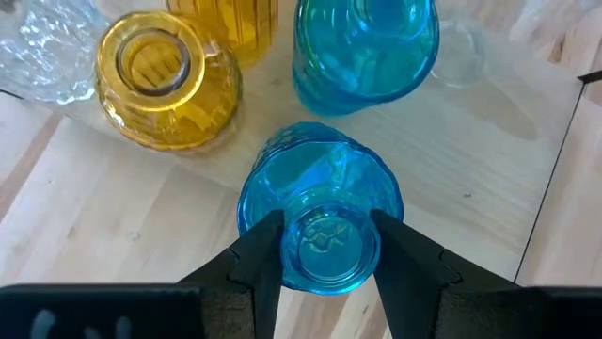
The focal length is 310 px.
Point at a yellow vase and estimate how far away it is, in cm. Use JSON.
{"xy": [170, 84], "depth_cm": 10.9}
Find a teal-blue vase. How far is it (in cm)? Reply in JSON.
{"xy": [367, 40], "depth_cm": 12.4}
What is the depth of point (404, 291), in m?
0.08
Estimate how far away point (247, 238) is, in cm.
8.0
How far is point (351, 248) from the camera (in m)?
0.09
